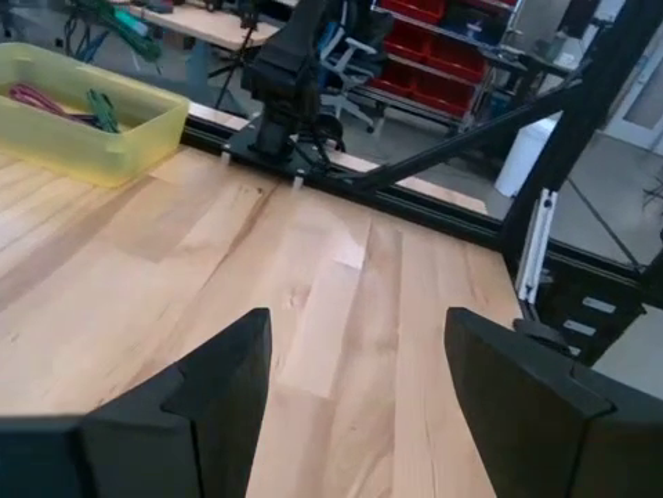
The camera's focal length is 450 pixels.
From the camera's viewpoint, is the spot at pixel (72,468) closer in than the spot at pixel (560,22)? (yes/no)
Yes

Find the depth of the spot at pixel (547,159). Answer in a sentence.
Its depth is about 576 mm.

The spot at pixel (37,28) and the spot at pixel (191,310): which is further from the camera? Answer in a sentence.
That would be the spot at pixel (37,28).

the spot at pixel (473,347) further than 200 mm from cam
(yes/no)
No

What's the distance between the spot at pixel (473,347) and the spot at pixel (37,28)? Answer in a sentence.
It comes to 4274 mm.

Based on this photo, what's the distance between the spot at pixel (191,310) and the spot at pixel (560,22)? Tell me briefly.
Around 4042 mm, point to point.

